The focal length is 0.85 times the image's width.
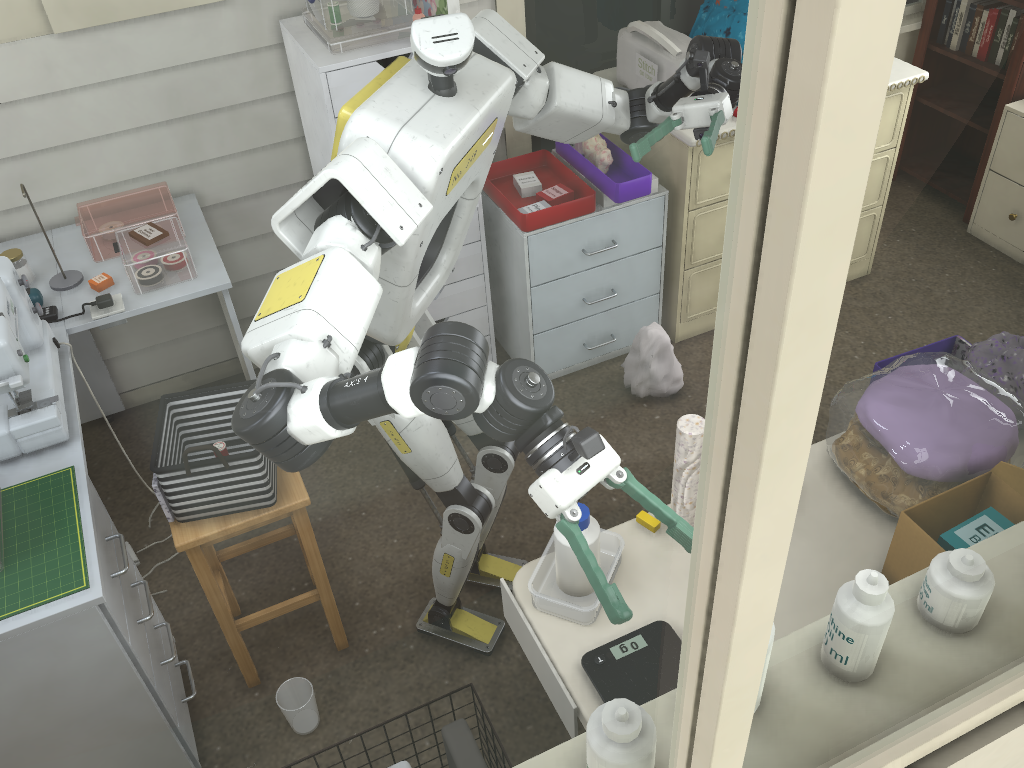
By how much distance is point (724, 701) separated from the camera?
2.145 feet

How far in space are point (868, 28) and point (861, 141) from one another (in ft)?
0.162

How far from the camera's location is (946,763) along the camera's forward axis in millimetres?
950

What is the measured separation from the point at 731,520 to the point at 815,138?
0.831ft

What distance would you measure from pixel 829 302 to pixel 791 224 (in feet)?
0.180

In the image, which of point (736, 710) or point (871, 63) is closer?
point (871, 63)

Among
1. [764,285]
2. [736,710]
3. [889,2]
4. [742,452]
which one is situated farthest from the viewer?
[736,710]

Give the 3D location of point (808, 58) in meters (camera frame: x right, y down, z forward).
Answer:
(0.117, -0.128, 0.359)

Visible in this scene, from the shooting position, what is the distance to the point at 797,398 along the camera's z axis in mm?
472

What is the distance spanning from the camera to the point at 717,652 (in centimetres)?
63.0

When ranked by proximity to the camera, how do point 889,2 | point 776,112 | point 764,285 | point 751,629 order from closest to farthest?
point 889,2
point 776,112
point 764,285
point 751,629

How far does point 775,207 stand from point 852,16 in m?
0.090

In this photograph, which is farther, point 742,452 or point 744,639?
point 744,639

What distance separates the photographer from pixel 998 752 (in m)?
1.001

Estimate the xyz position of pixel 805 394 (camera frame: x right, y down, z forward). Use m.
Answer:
(0.153, 0.005, 0.473)

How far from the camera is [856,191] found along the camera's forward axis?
0.399 metres

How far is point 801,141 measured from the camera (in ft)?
1.241

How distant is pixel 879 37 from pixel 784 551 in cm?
31.8

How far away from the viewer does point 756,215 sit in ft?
1.386

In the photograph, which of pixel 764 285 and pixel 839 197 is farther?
pixel 764 285

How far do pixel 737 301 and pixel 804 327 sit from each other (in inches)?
1.47

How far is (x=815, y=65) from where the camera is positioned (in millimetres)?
356

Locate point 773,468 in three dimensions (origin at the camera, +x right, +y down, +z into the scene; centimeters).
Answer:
(14.4, 4.7, 50.1)
